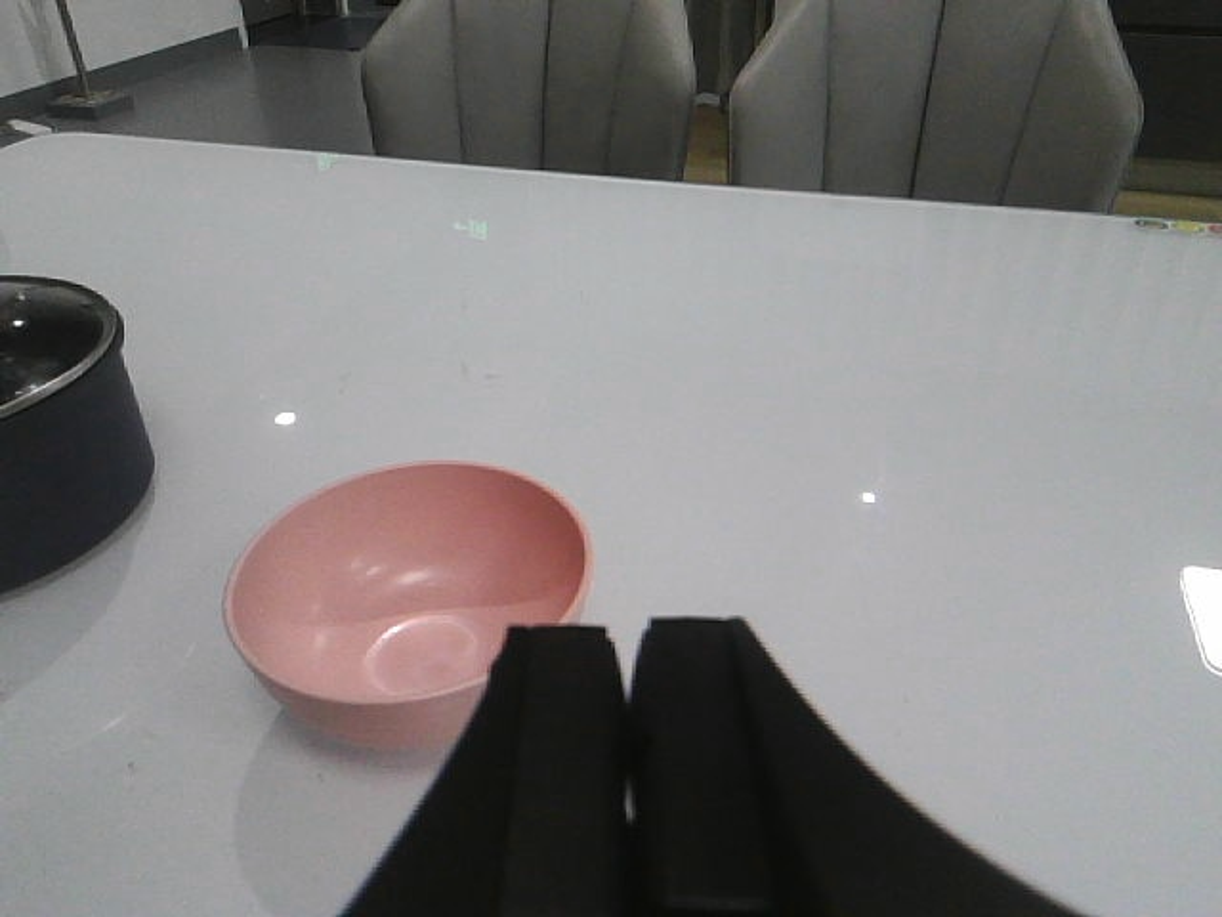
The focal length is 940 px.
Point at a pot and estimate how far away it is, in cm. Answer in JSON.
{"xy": [73, 440], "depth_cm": 41.9}
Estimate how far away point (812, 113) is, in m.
1.214
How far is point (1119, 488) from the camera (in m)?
0.492
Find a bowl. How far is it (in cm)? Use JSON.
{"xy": [371, 602], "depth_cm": 39.8}
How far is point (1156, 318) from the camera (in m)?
0.652
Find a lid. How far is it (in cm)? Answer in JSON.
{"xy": [58, 325], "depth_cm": 51.1}
